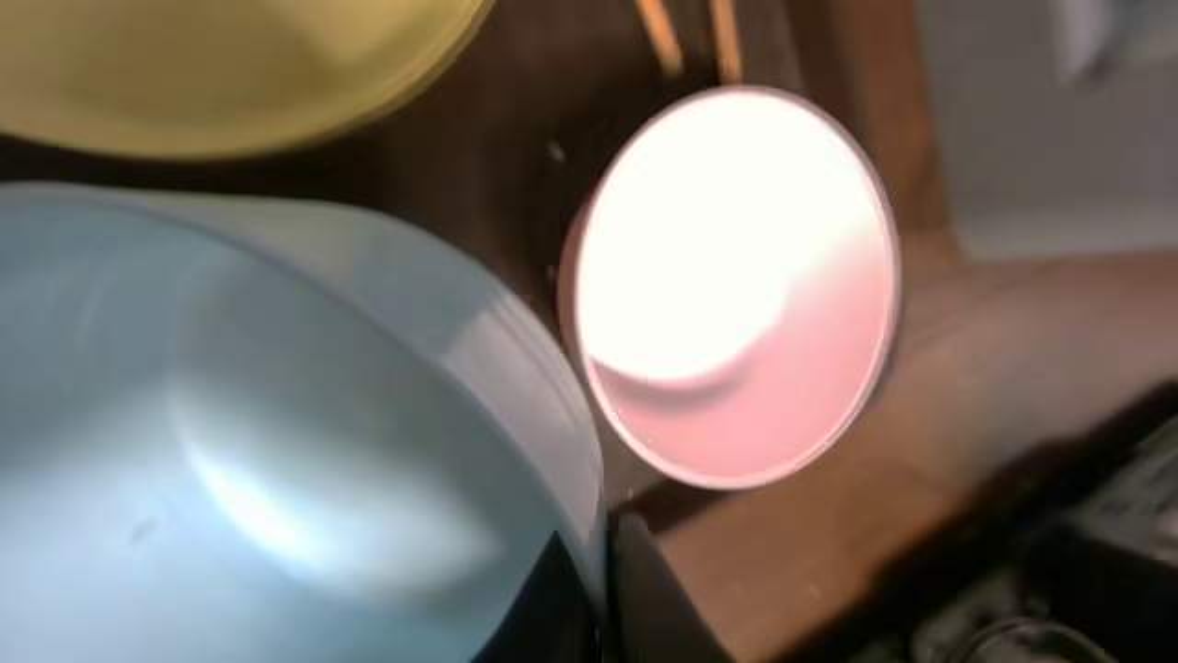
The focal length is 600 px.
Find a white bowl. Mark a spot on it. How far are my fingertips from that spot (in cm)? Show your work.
Where the fingertips would meet: pixel (588, 544), depth: about 9.5 cm
White bowl: pixel (737, 286), depth: about 23.1 cm
Forward = object depth - fingertip depth = 23.1 - 9.5 = 13.6 cm
Right of the fingertips: about 5.6 cm
Down from the fingertips: about -5.1 cm
Straight-line distance = sqrt(forward^2 + right^2 + down^2) = sqrt(13.6^2 + 5.6^2 + (-5.1)^2) = 15.6 cm
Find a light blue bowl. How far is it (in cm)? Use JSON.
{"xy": [277, 424], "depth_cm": 13.1}
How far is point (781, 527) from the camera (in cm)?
26.2
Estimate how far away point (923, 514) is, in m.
0.301
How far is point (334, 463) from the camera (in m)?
0.134
